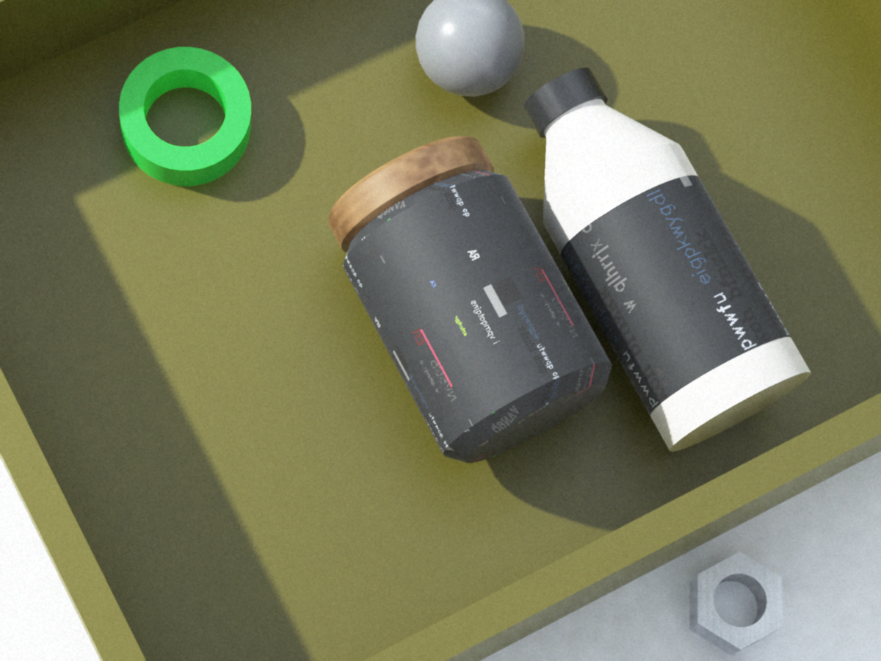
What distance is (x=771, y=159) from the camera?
3.164 ft

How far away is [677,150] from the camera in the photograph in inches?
35.79

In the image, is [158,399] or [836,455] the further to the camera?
[158,399]

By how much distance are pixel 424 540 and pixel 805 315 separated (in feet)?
0.578

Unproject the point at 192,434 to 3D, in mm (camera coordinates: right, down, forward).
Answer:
(-94, 40, 915)

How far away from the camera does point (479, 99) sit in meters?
0.961

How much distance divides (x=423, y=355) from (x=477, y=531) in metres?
0.082

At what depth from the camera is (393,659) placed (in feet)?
2.711

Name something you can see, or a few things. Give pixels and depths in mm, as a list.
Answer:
- jar (467, 299): 865 mm

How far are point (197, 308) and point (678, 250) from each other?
0.614 ft

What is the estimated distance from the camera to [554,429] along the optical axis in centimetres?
92.7

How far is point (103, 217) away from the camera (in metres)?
0.935

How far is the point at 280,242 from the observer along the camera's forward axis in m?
0.938

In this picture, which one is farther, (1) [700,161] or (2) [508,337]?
(1) [700,161]

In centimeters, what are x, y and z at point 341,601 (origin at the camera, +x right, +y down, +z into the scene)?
(-3.7, 10.2, 90.3)

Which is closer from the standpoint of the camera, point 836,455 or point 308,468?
point 836,455

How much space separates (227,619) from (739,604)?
194mm

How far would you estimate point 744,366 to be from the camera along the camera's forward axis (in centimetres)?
87.7
